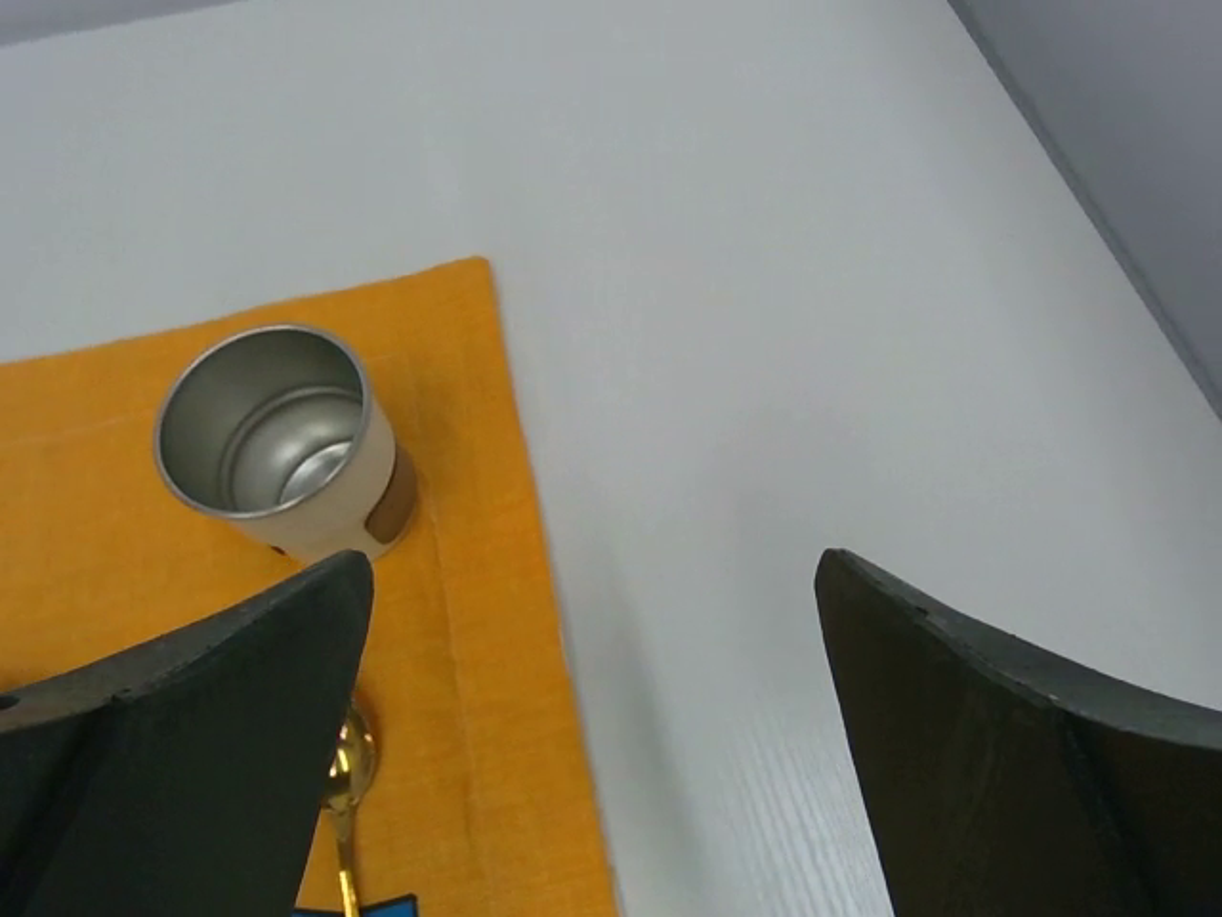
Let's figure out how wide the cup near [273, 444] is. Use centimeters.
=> 9.8
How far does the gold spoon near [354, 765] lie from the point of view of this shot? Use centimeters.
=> 28.7
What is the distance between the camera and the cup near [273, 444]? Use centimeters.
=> 31.0
